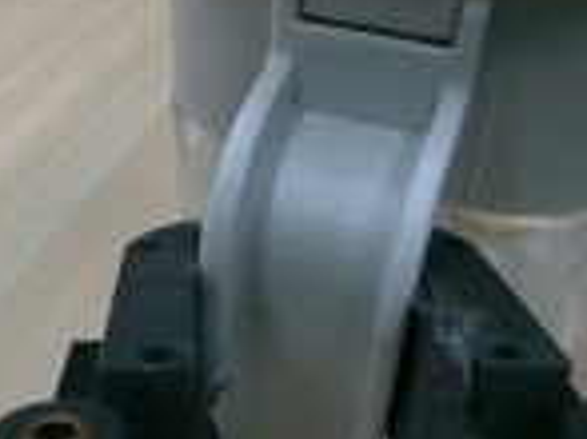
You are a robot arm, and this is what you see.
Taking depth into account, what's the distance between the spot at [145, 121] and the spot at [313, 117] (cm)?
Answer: Around 16 cm
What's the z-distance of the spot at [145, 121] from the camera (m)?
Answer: Around 0.24 m
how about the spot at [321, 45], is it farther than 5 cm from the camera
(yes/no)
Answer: Yes
